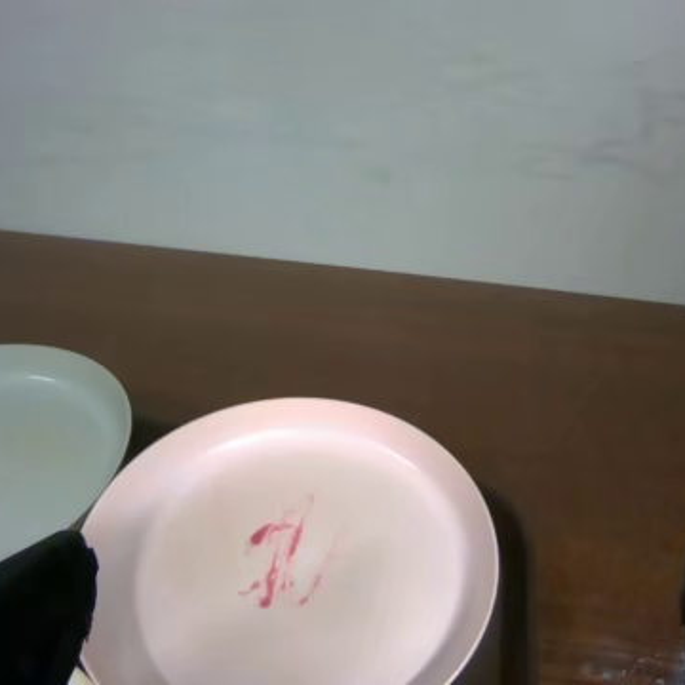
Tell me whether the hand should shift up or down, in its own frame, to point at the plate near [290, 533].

Move the gripper down.

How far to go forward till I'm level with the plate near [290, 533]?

Close to 16.3cm.

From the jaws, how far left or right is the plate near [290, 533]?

Just about 4.7cm left.

